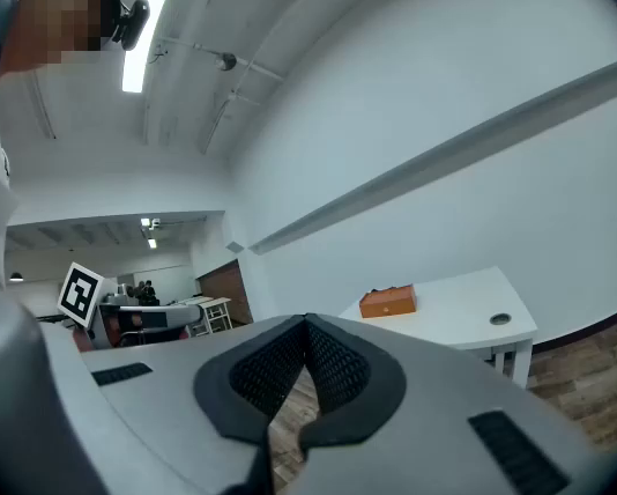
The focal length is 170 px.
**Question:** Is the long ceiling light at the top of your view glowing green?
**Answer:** No, it's glowing white.

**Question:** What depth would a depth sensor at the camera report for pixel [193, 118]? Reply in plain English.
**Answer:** It's about 1.82 meters away.

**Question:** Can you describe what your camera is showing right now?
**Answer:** I see my gripper's dark-tipped fingers in a white-walled room, with an orange box on a white table to the right and a black-and-white square marker to the left.

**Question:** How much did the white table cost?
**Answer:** I can't tell what the table cost just by looking at it.

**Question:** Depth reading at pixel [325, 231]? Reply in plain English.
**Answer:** I'd say 1.69 meters.

